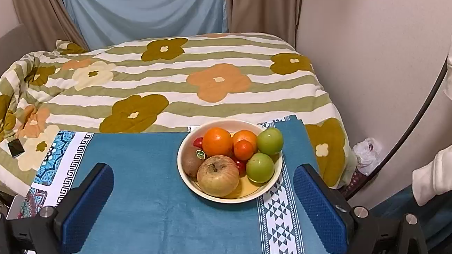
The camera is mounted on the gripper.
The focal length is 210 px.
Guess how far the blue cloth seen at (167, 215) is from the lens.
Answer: I'd estimate 0.340 m.
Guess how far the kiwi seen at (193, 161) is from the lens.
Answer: I'd estimate 0.378 m.
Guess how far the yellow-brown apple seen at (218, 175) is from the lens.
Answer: I'd estimate 0.326 m.
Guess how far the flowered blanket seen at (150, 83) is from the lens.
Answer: I'd estimate 0.993 m.
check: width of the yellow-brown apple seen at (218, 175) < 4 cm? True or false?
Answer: False
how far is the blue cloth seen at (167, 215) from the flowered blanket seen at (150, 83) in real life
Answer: I'd say 0.743 m.
